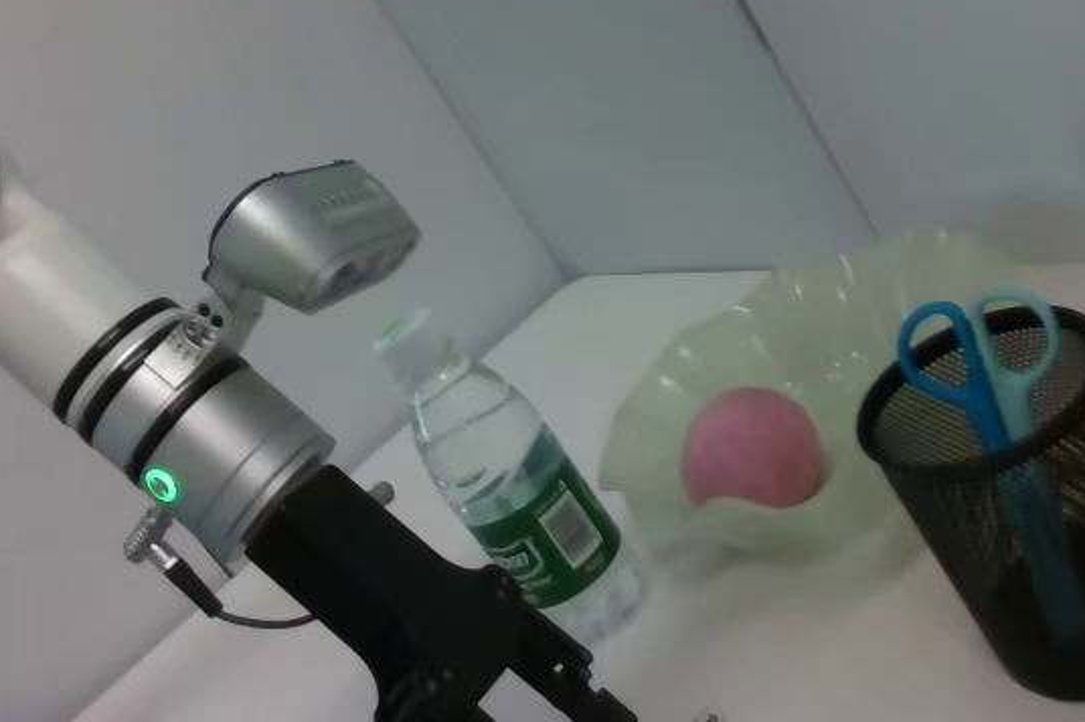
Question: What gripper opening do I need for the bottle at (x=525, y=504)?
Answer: Looks like 0.058m.

